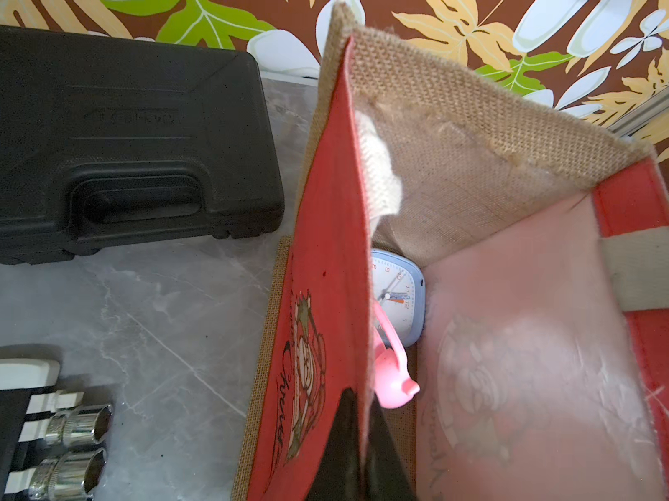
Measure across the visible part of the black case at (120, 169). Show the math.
Real size ≈ 18.5 cm
Edge pixels: (120, 39), (120, 244)
Size in the image = 244 - 39 = 205 px
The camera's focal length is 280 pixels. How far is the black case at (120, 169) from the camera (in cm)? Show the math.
Depth = focal length × real size / size in the image = 280 × 18.5 / 205 = 25.3 cm
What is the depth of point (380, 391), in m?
0.183
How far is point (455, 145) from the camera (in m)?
0.148
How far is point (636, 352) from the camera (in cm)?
14.4
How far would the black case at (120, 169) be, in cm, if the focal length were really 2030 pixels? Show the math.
Depth = focal length × real size / size in the image = 2030 × 18.5 / 205 = 183.2 cm
